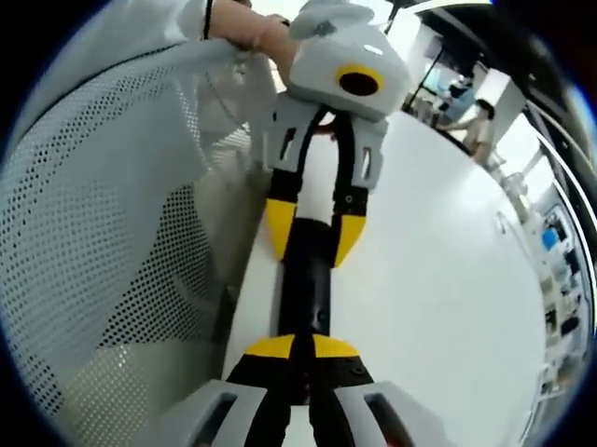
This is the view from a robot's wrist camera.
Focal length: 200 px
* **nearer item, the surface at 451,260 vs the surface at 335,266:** The surface at 335,266
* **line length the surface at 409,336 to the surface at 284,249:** 5.6in
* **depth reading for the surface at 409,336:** 5.9in
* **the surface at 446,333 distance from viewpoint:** 6.2in
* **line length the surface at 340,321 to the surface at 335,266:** 1.8in
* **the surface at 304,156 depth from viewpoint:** 5.4in
